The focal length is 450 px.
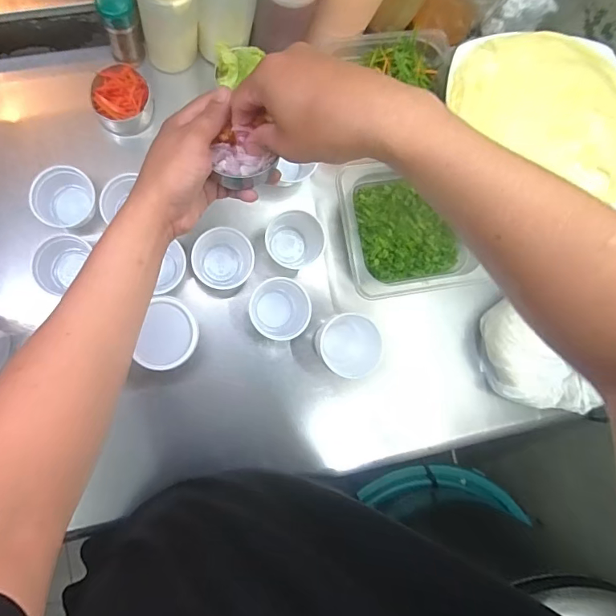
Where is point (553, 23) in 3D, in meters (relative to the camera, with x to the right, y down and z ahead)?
(0.314, -0.377, 0.614)

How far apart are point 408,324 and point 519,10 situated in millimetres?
572

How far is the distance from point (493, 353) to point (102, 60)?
61.8 centimetres

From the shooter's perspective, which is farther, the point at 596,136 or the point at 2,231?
the point at 596,136

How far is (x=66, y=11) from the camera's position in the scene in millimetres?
460

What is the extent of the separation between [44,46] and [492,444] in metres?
1.07

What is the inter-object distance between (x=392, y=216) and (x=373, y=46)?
0.21m

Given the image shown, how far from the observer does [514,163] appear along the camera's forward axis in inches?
10.63

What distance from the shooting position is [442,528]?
0.85m

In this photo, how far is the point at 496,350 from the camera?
0.59 meters

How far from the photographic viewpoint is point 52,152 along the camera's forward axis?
493mm

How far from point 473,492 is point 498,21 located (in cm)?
74.7

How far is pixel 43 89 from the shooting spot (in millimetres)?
492

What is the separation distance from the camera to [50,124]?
0.49 meters

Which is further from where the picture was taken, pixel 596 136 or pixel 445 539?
pixel 445 539

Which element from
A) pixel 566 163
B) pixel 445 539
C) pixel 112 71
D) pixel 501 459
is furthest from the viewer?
pixel 501 459

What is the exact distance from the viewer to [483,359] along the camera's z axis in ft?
2.02

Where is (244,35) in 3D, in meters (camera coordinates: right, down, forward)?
(-0.079, -0.332, 0.508)

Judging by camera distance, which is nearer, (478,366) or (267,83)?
(267,83)

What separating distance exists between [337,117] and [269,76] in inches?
2.15

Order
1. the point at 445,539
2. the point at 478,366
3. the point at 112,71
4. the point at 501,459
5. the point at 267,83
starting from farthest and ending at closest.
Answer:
1. the point at 501,459
2. the point at 445,539
3. the point at 478,366
4. the point at 112,71
5. the point at 267,83

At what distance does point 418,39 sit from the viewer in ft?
1.76

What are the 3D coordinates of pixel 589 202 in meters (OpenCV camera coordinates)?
(0.151, -0.061, 0.272)
